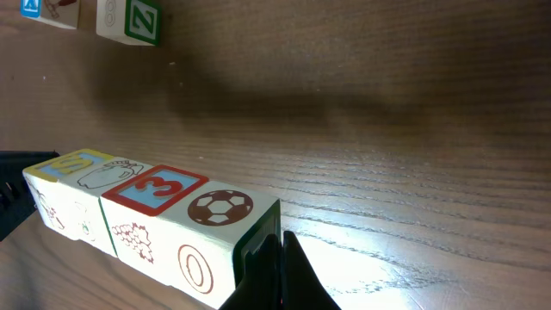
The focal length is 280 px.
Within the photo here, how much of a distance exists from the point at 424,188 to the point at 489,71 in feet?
0.211

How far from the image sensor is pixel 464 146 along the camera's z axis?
0.455ft

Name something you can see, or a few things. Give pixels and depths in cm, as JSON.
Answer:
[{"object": "football block", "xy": [219, 209], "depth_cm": 9.7}]

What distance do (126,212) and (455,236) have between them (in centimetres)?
15.5

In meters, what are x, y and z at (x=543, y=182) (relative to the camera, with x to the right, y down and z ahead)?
(0.124, 0.013, 0.127)

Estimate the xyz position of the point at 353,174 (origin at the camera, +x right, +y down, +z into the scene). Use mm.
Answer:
(47, 12, 162)

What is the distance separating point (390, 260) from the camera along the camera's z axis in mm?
157

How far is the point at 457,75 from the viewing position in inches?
5.42

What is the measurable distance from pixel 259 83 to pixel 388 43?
0.261ft

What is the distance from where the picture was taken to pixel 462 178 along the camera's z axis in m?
0.140

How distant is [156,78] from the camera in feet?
0.722

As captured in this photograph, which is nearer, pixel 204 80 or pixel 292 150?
pixel 292 150

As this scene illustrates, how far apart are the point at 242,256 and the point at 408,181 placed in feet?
0.350

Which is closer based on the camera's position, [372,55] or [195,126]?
[372,55]

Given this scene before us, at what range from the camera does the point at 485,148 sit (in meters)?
0.135

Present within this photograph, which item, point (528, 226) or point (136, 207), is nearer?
point (136, 207)

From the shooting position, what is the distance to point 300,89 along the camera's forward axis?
0.172 m

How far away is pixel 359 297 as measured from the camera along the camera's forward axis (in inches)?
6.55
